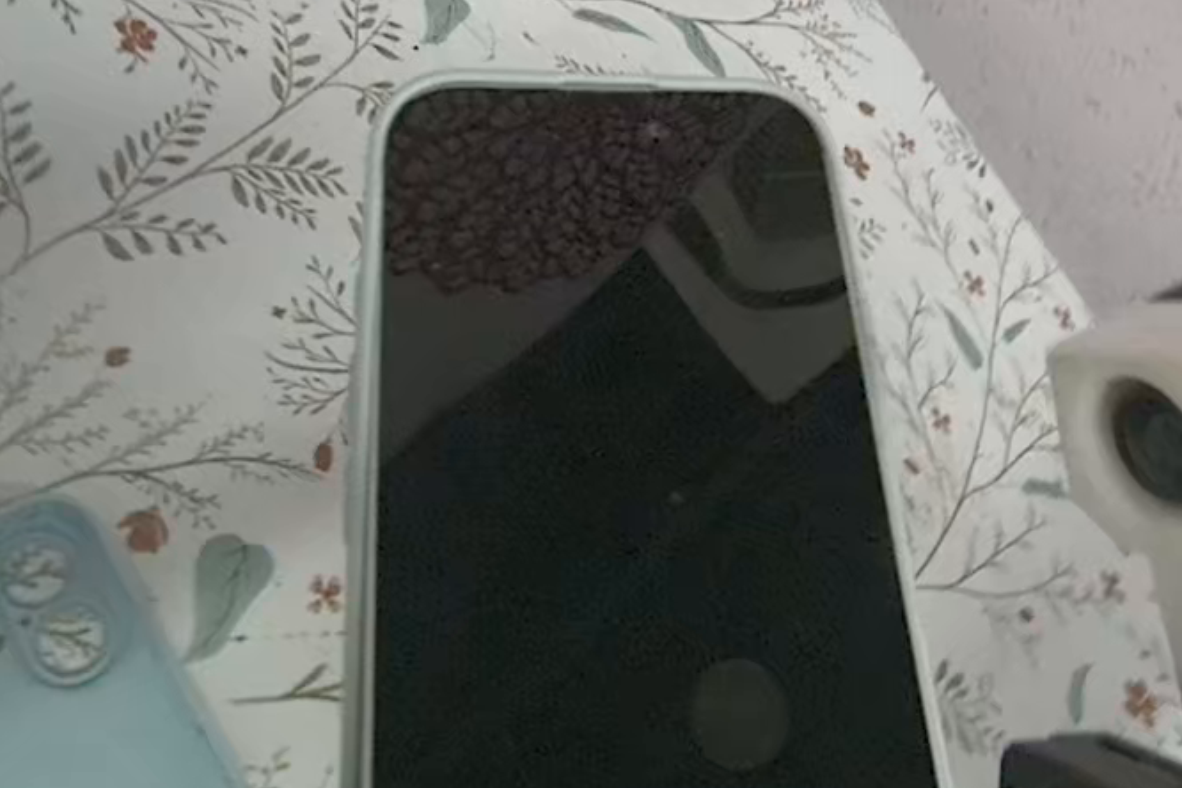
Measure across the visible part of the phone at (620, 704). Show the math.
True size ≈ 7.0 cm
Edges: (354, 704), (925, 704)
Size in pixels = 925 − 354 = 571 px
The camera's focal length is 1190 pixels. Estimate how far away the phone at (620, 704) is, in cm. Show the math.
Depth = focal length × true size ÷ size in pixels = 1190 × 7.0 ÷ 571 = 14.6 cm
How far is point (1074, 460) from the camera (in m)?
0.187
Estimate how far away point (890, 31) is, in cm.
62.8
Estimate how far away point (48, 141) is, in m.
0.338
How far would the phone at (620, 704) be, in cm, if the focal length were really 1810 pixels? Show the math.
Depth = focal length × true size ÷ size in pixels = 1810 × 7.0 ÷ 571 = 22.2 cm
